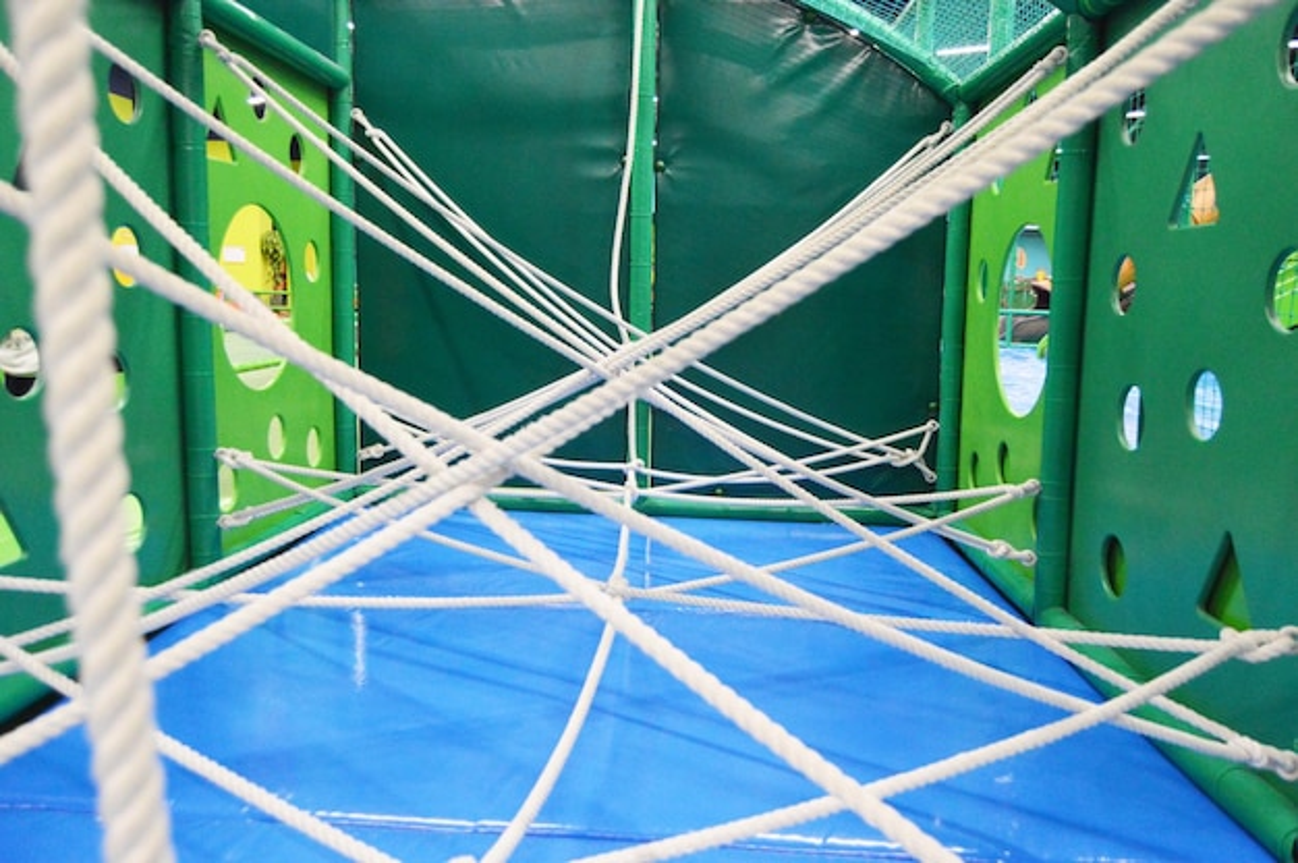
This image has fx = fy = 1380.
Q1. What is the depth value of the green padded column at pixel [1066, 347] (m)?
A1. 2.72 m

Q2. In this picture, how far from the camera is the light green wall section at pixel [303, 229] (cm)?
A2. 341 cm

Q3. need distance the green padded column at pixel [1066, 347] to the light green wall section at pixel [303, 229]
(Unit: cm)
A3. 184 cm

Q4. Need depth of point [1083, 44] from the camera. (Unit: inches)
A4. 105 in

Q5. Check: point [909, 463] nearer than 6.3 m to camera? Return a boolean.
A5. True

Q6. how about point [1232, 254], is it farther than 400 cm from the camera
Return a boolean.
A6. False

